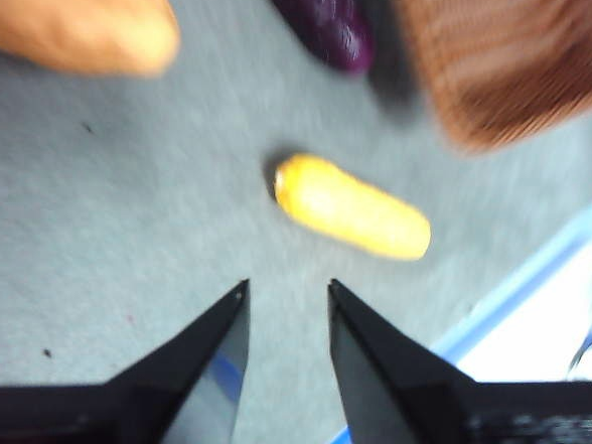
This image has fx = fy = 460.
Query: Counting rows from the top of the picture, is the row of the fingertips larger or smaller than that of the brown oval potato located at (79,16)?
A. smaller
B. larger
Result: B.
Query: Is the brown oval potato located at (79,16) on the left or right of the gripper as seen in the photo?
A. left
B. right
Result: A.
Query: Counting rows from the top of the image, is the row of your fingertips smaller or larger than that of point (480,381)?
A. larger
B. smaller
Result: B.
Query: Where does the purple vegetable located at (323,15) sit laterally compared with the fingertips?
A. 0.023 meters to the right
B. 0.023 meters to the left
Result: A.
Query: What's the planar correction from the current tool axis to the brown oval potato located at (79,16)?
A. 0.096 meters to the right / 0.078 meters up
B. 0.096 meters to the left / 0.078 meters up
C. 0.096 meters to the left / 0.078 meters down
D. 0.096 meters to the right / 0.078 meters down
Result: B.
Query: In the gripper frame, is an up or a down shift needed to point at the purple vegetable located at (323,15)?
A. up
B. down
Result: A.
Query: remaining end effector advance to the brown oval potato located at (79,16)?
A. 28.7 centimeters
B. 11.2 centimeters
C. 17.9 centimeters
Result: B.
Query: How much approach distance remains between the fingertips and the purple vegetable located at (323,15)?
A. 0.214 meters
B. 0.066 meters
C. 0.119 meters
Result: A.
